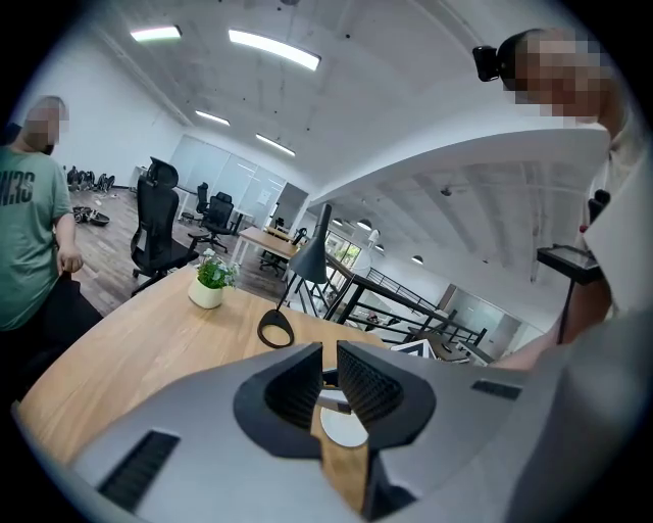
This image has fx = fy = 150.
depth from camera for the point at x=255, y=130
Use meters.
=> Approximately 3.626 m.
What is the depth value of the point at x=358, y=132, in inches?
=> It's roughly 103.7 in from the lens.
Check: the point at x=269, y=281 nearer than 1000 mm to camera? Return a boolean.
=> false
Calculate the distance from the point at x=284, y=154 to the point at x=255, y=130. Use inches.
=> 48.7 in
